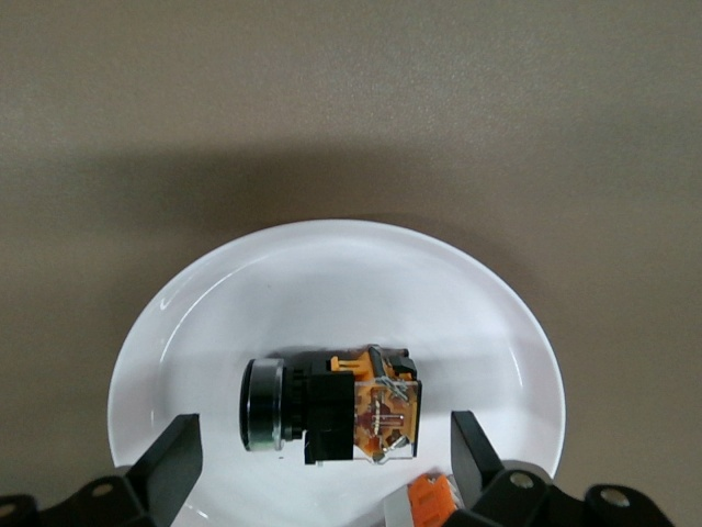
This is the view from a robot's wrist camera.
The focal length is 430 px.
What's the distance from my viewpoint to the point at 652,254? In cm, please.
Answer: 17.2 cm
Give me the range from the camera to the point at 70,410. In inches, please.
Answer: 7.3 in
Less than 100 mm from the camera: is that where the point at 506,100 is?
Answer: no
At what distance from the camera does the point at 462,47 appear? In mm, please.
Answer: 150 mm
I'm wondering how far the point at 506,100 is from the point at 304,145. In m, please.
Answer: 0.076 m
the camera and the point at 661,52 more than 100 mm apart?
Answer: yes
